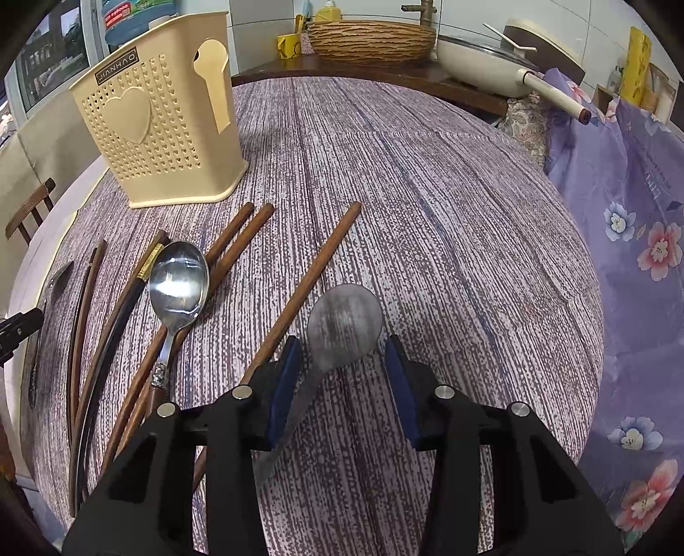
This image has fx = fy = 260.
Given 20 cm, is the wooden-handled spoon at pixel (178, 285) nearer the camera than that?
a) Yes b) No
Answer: a)
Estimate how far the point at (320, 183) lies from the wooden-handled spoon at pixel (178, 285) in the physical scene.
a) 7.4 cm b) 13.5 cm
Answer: b)
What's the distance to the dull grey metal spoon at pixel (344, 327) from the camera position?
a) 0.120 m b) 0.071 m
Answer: a)
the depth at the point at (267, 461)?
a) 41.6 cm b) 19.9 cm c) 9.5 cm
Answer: c)
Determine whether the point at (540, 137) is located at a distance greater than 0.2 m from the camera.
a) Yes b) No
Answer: a)
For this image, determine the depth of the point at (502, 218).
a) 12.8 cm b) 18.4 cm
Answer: b)
